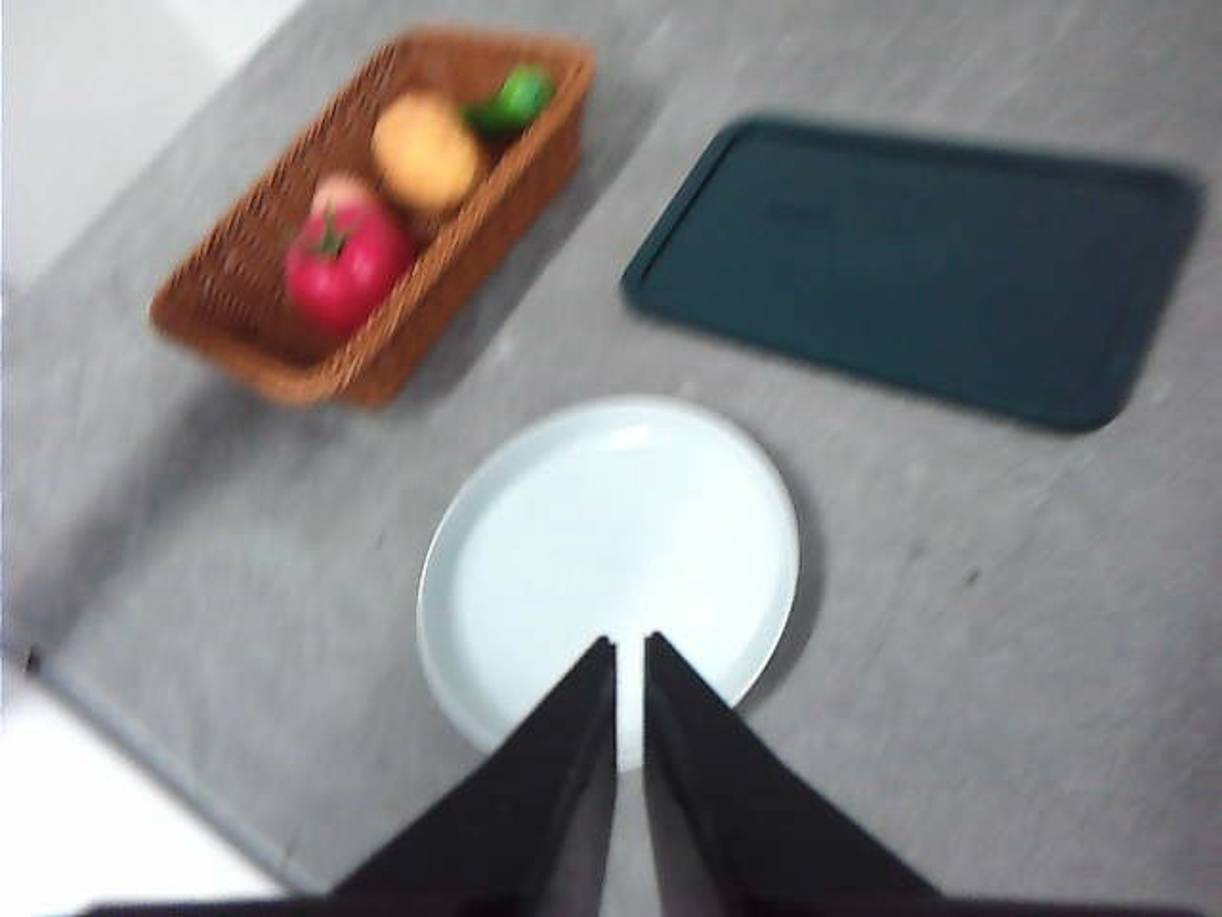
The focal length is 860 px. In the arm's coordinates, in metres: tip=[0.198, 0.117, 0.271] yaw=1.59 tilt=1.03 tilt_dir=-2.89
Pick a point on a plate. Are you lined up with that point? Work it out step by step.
Plate: at (608, 554)
Spot straight below the gripper: (865, 914)
Offset right in the picture ≈ -0.097 m
Offset up in the picture ≈ 0.157 m
Picture right, in the arm's axes = (cos(yaw), sin(yaw)) = (cos(1.59), sin(1.59)) = (-0.019, 1.000)
Picture up, in the arm's axes = (-sin(yaw), cos(yaw)) = (-1.000, -0.019)
Move = offset right * picture right + offset up * picture up = -0.097 * (-0.019, 1.000) + 0.157 * (-1.000, -0.019) = (-0.155, -0.100) m
New position = tip + move = (0.198, 0.117) + (-0.155, -0.100) = (0.043, 0.017) m
Distance to move = sqrt((-0.155)^2 + (-0.100)^2) = 0.184 m
Lined up (within 0.02 m)? 0.184 >= 0.02, so no
